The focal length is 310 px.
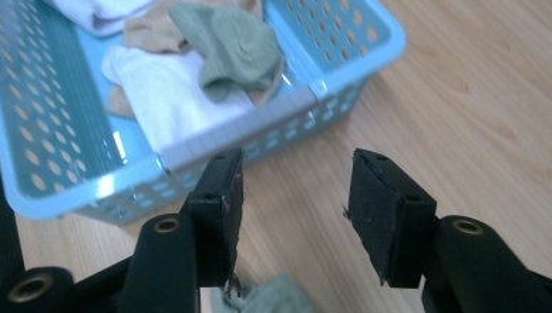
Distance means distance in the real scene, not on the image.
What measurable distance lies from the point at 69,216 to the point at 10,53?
10.9 centimetres

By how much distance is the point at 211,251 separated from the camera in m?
0.077

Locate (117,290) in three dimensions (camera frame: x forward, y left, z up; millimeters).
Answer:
(65, 34, -29)

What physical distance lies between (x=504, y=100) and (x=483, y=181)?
0.255 feet

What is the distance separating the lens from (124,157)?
0.734ft

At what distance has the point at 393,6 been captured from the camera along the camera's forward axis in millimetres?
294

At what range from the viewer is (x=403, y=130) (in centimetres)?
24.1

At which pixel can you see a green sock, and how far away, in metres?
(238, 43), 0.232 metres

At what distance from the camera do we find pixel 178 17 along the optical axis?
222mm

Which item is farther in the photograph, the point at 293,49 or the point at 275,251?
the point at 293,49

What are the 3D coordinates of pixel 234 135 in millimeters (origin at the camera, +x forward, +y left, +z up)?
(144, 20, 10)

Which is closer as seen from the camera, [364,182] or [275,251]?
[364,182]

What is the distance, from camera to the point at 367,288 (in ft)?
0.637

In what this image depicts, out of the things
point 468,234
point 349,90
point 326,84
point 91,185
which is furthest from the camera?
point 349,90

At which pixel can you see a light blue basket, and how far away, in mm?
(209,141), 142 mm

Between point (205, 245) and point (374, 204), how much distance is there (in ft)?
0.157

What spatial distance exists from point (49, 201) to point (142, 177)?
0.133 feet

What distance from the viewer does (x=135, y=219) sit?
8.08 inches

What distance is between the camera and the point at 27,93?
178mm
